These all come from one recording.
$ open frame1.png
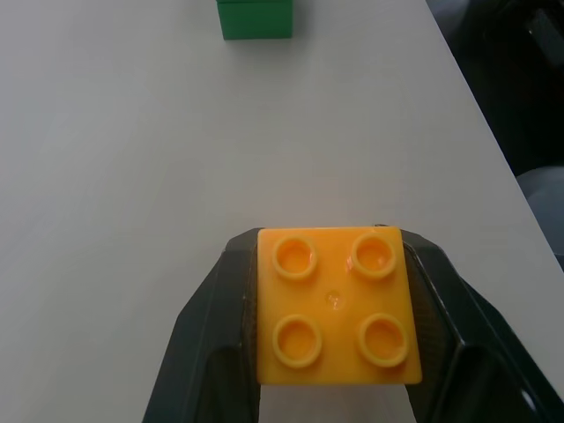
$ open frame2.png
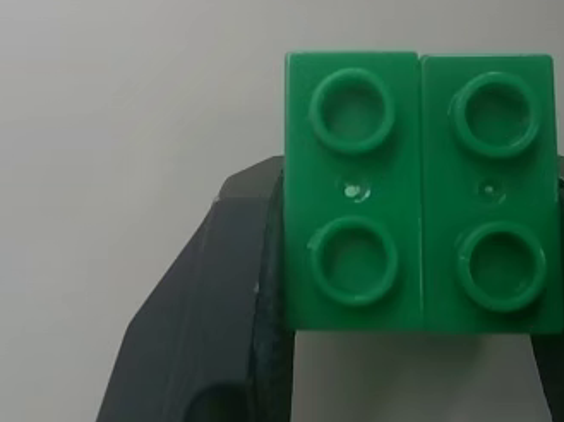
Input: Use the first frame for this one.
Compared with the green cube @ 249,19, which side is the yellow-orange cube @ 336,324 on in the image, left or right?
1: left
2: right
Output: 2
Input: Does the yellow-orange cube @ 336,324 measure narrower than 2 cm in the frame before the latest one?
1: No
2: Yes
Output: 1
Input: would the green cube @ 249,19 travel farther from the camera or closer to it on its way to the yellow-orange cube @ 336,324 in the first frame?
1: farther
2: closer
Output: 2
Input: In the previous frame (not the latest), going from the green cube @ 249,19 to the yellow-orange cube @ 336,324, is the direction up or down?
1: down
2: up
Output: 1
